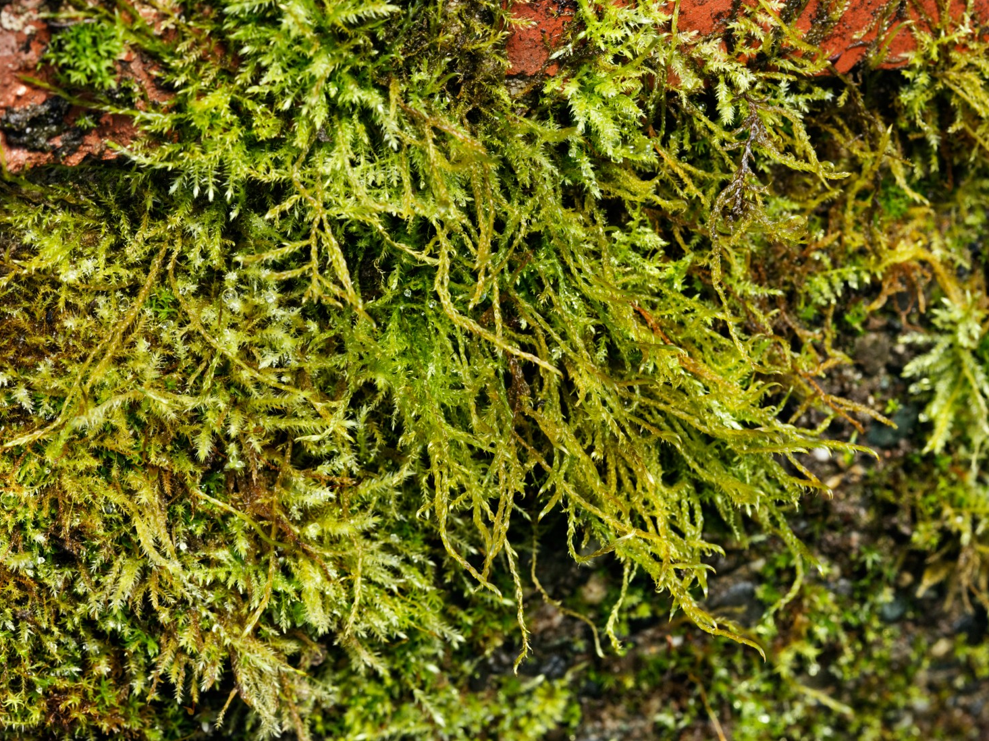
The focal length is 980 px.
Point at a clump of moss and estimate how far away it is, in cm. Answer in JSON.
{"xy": [86, 54], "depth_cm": 14.7}
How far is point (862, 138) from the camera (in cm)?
19.2
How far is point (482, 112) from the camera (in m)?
0.167
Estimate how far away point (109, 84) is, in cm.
14.9
